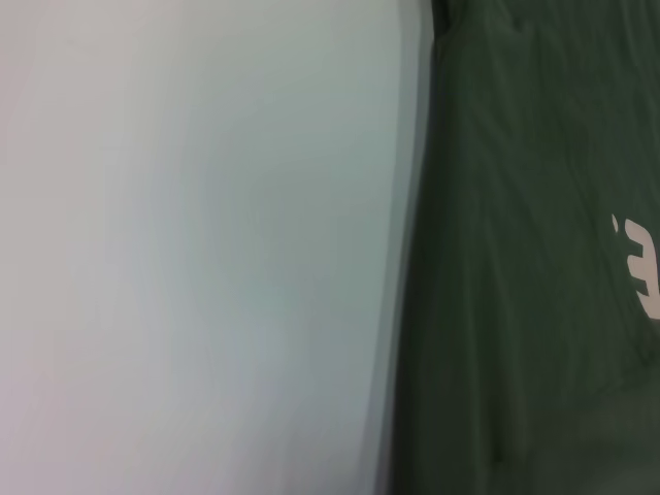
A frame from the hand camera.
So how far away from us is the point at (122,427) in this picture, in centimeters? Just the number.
15.3
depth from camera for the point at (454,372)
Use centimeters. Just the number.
22.0
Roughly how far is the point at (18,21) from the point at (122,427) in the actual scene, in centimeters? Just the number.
10.5
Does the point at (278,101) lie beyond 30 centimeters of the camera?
No.
